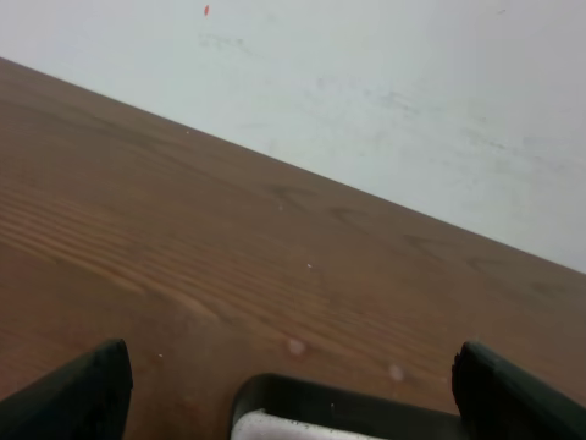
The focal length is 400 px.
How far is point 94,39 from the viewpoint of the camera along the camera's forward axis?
548 millimetres

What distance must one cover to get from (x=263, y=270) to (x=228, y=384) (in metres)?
0.13

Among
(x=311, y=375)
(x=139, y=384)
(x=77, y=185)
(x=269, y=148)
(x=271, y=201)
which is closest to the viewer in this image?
(x=139, y=384)

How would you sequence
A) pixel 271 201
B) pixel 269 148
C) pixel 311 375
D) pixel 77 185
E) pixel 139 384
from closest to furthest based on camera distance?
pixel 139 384 → pixel 311 375 → pixel 77 185 → pixel 271 201 → pixel 269 148

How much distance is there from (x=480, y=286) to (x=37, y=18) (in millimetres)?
695

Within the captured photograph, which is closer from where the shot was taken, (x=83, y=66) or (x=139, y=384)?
(x=139, y=384)

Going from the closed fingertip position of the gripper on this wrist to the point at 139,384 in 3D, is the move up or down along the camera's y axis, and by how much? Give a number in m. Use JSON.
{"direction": "down", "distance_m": 0.071}

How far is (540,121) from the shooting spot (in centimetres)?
56.0

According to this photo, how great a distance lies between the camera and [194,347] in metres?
0.29

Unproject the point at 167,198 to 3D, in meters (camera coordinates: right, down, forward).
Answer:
(-0.134, -0.023, 0.425)

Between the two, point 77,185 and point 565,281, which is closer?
point 77,185

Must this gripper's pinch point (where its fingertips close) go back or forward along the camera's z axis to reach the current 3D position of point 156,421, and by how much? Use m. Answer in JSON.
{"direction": "forward", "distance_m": 0.141}

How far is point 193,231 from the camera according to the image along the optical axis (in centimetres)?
39.5

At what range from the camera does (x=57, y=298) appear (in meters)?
0.28

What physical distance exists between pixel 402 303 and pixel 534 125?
352 mm

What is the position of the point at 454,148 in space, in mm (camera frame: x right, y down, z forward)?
(240, -106, 587)

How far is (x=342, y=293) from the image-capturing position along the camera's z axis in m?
0.40

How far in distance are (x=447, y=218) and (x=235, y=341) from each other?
1.514 feet

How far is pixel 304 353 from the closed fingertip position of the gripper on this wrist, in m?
0.23

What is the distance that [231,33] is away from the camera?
1.742ft

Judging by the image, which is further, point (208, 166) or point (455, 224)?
point (455, 224)

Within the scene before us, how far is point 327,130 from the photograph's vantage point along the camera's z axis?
1.924ft

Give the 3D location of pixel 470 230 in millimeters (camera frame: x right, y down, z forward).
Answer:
(292, 17, 651)

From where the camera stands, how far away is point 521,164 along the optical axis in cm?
59.2

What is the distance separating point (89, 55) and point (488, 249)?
25.82 inches

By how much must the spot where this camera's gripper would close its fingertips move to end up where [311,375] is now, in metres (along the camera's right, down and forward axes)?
(0.015, 0.084, 0.206)

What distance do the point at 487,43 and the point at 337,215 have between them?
0.979 ft
